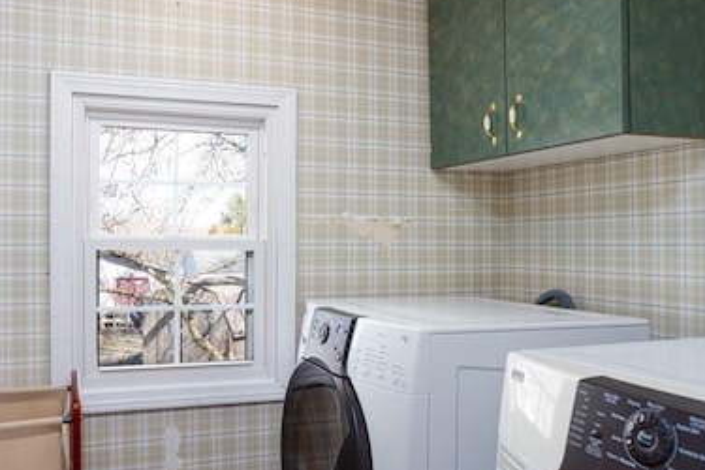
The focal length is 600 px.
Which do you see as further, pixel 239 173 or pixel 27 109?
pixel 239 173

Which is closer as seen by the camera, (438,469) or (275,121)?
(438,469)

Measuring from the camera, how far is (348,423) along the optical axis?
1529mm

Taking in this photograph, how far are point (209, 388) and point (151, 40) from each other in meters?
1.21

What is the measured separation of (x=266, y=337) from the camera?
7.08 ft

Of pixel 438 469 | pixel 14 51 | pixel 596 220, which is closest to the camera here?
pixel 438 469

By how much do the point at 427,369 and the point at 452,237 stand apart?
1115mm

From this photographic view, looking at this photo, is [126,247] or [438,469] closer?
[438,469]

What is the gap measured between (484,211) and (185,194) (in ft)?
3.98

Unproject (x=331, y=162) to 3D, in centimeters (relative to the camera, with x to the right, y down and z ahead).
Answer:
(-9, -27, 225)

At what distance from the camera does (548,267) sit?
2.33 metres

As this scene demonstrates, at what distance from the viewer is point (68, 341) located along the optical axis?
1823 mm

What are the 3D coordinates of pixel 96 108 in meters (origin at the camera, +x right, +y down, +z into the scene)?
(-0.86, -0.43, 1.91)

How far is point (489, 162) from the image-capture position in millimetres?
2246

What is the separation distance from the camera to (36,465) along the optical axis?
134 cm

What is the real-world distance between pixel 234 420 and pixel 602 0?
1693 mm

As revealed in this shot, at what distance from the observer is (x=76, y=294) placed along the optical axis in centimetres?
186

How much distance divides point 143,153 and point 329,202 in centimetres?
70

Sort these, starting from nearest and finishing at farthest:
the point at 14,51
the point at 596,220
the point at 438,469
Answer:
the point at 438,469
the point at 14,51
the point at 596,220

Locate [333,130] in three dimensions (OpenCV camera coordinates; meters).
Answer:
(-0.08, -0.39, 2.25)

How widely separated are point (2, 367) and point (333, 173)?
132 cm

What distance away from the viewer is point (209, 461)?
79.3 inches

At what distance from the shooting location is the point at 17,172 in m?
1.79
